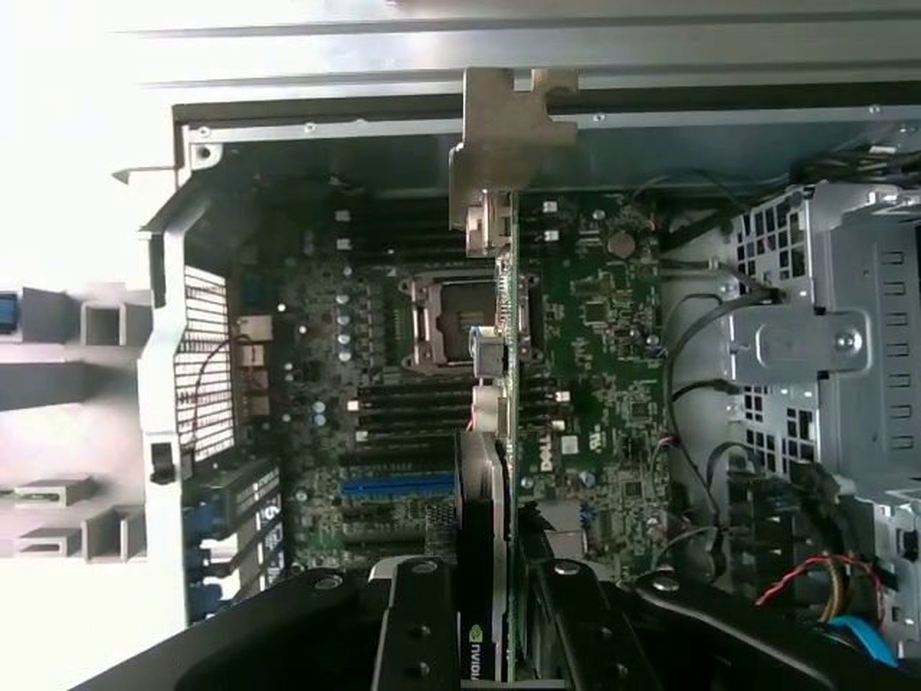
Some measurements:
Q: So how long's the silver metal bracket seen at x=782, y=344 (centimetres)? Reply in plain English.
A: Measured along its longest side, the silver metal bracket seen at x=782, y=344 is about 8.5 cm.
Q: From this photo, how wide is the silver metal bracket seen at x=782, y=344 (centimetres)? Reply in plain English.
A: To grasp the silver metal bracket seen at x=782, y=344, the gripper must open about 4.7 cm.
